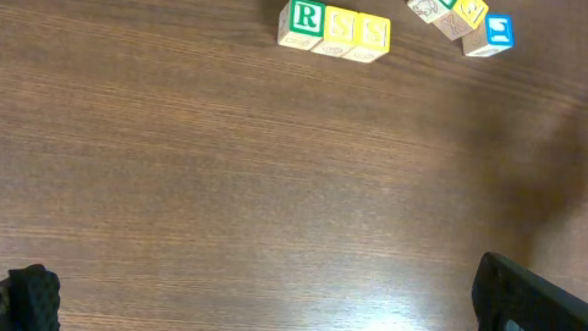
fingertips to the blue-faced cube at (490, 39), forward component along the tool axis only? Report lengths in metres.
Approximately 0.306m.
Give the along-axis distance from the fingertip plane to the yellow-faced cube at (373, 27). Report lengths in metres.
Approximately 0.277m.
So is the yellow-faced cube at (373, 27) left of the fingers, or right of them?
Right.
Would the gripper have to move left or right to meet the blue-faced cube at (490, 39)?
Right.
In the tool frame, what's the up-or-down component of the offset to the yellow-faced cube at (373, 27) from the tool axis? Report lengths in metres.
Up 0.014m.
